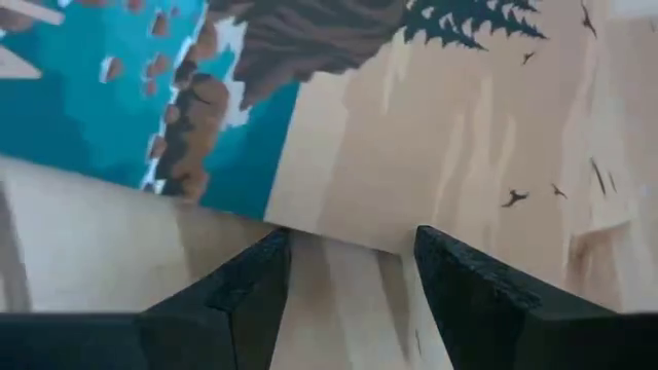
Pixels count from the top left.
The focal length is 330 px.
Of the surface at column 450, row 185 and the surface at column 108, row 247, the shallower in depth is the surface at column 108, row 247.
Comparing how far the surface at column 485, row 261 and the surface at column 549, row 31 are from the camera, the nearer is the surface at column 485, row 261.
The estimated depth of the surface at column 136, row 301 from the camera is 0.095 m.
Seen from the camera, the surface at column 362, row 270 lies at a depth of 0.107 m.
